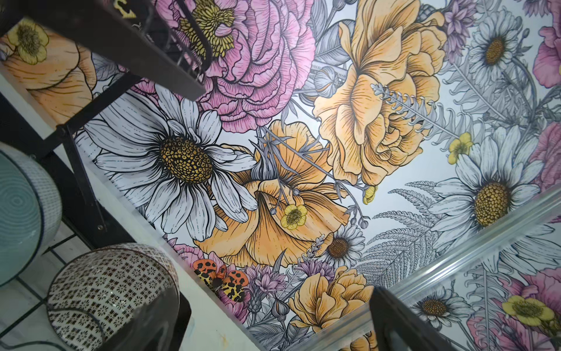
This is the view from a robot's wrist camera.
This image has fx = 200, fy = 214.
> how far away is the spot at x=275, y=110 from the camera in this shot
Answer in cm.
38.6 cm.
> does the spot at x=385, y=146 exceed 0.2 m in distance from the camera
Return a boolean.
True
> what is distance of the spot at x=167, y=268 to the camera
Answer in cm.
22.1 cm.
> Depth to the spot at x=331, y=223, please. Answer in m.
0.468 m.
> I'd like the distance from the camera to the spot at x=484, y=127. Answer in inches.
17.9 in.
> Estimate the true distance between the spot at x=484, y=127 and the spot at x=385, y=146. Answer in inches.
9.6 in.
